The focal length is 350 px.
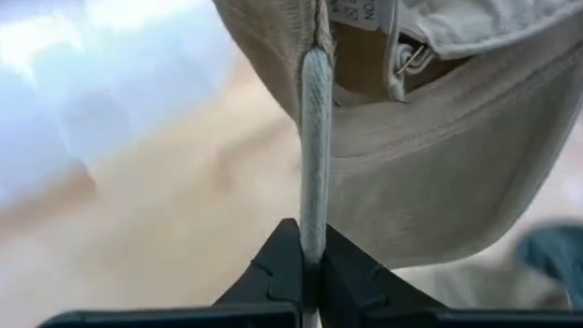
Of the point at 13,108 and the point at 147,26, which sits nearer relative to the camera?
the point at 13,108

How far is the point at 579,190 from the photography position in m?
0.487

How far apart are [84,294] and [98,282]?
1.2cm

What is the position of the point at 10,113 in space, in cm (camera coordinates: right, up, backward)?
(-23.1, 4.2, -27.6)

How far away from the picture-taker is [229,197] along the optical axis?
316 mm

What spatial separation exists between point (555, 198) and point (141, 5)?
0.554m

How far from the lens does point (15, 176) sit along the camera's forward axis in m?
0.261

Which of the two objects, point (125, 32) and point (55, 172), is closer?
point (55, 172)

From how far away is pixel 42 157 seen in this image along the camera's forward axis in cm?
27.2

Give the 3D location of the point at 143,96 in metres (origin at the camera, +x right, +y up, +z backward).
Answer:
(-0.139, 0.063, -0.322)

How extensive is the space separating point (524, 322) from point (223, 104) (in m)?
0.335

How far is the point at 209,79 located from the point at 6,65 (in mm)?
173

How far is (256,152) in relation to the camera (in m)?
0.342

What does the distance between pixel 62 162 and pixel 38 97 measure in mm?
64

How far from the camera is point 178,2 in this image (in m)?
0.376

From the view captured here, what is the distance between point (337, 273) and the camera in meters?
0.074

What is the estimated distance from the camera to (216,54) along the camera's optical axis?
369 mm

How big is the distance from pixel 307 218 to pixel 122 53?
322 millimetres

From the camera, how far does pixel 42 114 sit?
0.285m

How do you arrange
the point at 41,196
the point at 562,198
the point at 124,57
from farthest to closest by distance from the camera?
the point at 562,198 → the point at 124,57 → the point at 41,196

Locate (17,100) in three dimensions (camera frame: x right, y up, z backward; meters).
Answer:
(-0.229, 0.053, -0.281)

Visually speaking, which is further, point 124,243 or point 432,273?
point 432,273

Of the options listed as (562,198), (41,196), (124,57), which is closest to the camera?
(41,196)
